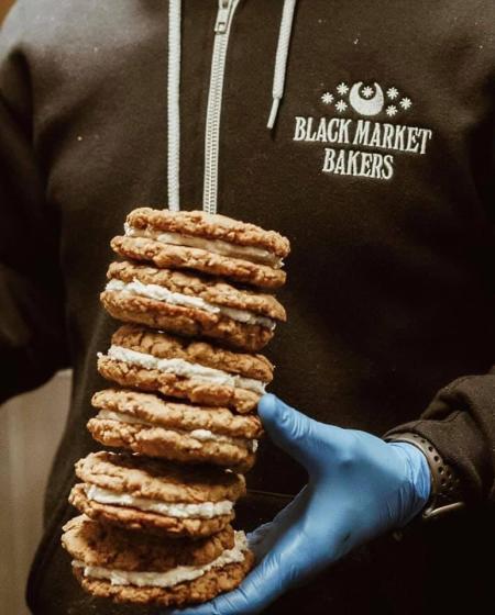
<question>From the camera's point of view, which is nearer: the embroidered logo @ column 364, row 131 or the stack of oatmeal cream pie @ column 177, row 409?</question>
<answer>the stack of oatmeal cream pie</answer>
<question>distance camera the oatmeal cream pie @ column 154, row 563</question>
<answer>30.7 inches</answer>
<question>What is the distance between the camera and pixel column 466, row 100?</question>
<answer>35.6 inches</answer>
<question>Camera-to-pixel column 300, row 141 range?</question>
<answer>36.9 inches</answer>
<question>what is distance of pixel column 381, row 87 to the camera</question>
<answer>36.4 inches</answer>
